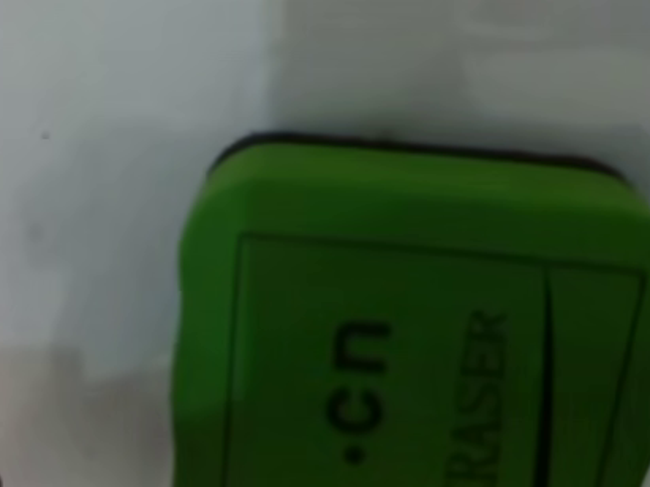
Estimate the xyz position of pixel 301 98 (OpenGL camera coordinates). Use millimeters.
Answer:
(-3, 20, -134)

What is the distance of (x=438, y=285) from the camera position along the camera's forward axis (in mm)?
120

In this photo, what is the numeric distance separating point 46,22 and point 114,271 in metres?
0.037

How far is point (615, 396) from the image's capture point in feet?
0.414

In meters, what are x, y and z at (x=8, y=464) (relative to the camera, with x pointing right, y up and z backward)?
(-0.051, -0.036, -0.155)

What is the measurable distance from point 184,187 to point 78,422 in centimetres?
4.4

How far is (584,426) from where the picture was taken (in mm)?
128

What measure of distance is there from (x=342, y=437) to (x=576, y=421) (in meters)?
0.031

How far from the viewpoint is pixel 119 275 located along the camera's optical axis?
0.144m

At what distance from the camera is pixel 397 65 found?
13.3 cm

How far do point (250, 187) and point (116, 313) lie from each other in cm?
4.2

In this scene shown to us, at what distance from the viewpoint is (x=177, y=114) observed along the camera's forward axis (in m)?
0.135

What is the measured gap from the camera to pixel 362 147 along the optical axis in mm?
136

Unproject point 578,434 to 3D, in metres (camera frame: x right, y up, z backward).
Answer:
(0.033, -0.025, -0.128)

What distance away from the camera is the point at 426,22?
0.132 m

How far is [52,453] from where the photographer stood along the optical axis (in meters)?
0.155

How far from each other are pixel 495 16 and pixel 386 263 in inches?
1.53
